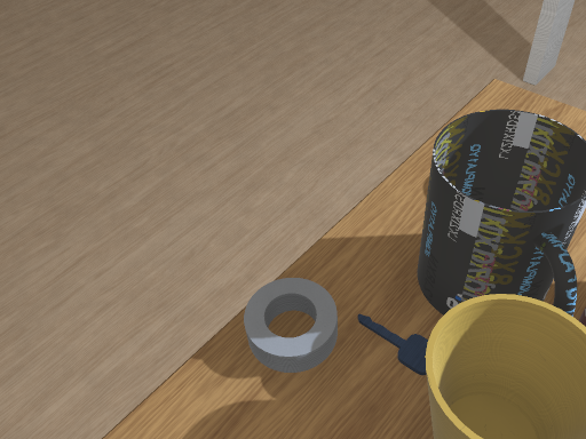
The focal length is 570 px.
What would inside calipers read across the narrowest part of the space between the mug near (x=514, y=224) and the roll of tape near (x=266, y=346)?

0.060 m

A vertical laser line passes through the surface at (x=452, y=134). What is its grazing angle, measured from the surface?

0°

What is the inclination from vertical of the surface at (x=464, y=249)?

0°

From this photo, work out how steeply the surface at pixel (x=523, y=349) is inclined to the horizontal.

81°

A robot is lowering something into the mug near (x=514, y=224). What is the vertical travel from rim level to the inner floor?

0.102 m

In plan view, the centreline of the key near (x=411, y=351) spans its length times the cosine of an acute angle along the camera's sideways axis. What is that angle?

40°

